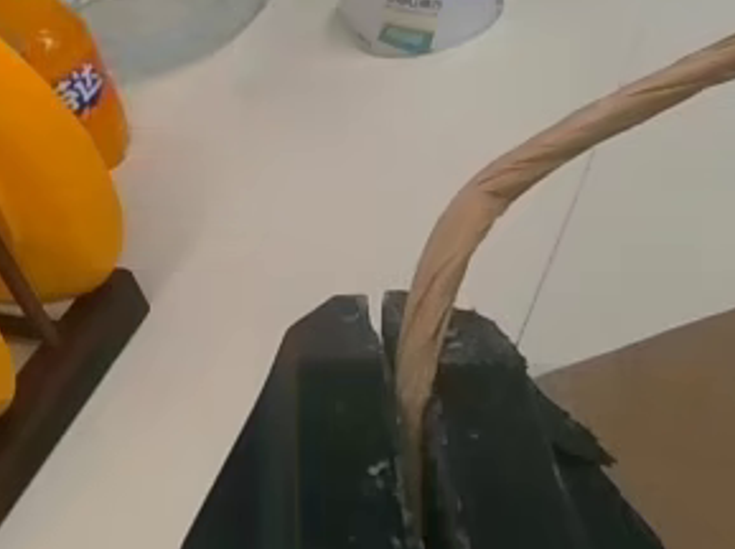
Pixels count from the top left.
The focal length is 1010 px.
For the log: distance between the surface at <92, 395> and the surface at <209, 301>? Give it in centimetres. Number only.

6.4

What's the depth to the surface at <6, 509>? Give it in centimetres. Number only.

36.6

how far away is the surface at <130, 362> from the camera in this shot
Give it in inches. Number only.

16.4

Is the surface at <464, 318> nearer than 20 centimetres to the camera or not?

Yes.

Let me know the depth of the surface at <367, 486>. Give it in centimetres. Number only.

6.5

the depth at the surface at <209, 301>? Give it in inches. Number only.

17.1

